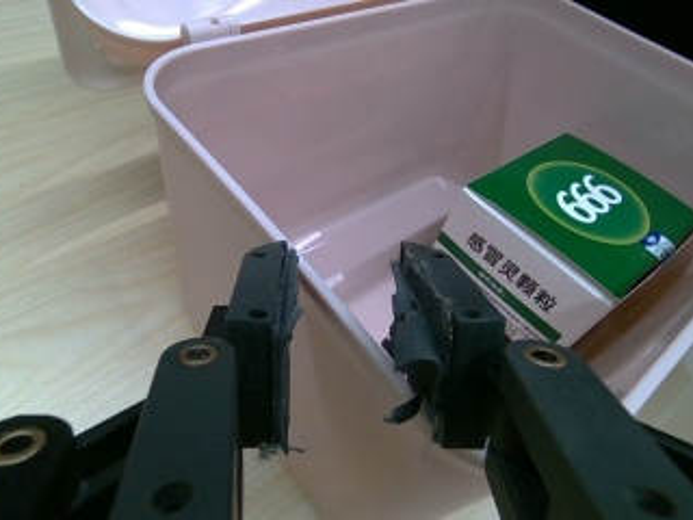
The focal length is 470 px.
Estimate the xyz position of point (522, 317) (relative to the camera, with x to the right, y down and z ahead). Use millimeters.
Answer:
(78, 26, 217)

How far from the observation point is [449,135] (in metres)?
0.30

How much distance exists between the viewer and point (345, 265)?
26.8cm

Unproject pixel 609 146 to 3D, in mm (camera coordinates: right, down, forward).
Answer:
(134, -58, 252)

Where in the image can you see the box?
[215,161]

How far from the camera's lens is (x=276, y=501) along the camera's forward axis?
7.37 inches

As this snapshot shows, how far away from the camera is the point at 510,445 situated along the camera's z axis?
0.07m

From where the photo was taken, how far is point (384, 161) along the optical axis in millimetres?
278

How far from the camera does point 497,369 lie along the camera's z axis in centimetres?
7.6

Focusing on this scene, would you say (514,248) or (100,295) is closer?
(514,248)

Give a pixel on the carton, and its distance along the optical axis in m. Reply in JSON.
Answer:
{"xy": [583, 217], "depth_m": 0.210}

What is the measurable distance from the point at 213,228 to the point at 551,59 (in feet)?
0.69

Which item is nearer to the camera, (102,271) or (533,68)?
(102,271)

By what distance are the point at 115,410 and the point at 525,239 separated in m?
0.19

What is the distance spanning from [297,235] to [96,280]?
0.11m

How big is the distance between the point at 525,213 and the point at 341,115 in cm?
9.5

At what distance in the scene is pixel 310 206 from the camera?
0.863 ft

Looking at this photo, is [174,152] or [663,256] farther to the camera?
[663,256]

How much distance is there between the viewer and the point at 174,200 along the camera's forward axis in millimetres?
163
